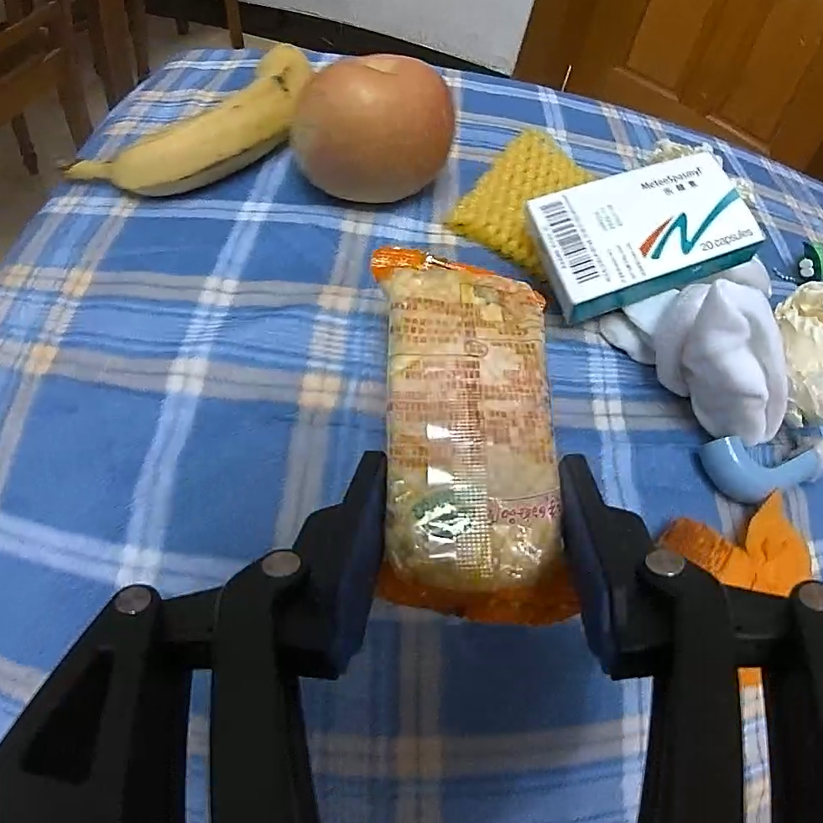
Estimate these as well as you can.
the depth move for the snack packet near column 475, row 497 to reach the yellow cushion near column 530, row 167, relative to the camera, is farther
Toward the snack packet, the yellow cushion near column 530, row 167 must move in the image in this vertical direction: down.
